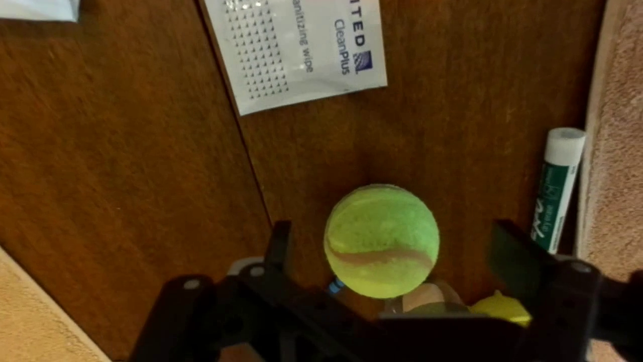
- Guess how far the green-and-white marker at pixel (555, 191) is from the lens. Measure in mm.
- Depth: 222 mm.
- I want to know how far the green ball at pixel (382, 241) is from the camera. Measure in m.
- 0.184 m from the camera.
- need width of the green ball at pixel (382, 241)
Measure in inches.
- About 2.4 in.
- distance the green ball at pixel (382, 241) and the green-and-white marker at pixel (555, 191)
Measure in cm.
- Somewhere around 11.9 cm.
